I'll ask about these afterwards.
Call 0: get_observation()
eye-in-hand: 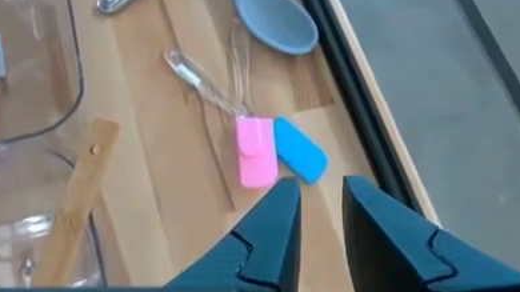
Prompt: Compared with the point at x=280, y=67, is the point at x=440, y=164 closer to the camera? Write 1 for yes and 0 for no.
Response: 0

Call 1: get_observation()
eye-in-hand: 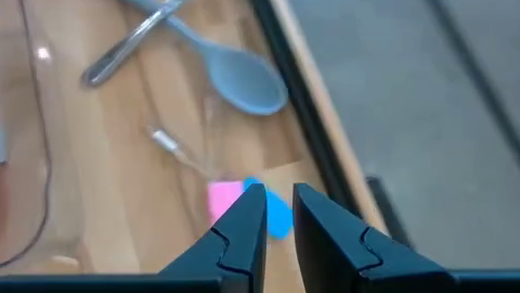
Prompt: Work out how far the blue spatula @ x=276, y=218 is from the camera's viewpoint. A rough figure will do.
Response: 0.33 metres

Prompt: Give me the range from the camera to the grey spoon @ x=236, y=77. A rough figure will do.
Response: 0.35 metres

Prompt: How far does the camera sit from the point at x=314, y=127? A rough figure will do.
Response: 0.35 metres

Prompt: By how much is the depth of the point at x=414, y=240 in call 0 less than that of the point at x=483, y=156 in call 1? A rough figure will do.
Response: 1.29 metres

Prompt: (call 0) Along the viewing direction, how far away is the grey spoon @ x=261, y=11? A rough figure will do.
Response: 0.41 metres

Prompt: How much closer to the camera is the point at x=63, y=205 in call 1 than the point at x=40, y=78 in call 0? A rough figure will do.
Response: 0.05 metres

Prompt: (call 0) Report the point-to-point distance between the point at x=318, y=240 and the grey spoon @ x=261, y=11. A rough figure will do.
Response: 0.21 metres

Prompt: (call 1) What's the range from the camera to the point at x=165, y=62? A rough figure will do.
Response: 0.37 metres

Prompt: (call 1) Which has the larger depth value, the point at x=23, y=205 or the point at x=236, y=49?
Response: the point at x=236, y=49

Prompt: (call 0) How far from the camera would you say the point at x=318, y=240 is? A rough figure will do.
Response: 0.36 metres

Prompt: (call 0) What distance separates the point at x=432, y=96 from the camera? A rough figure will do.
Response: 1.46 metres

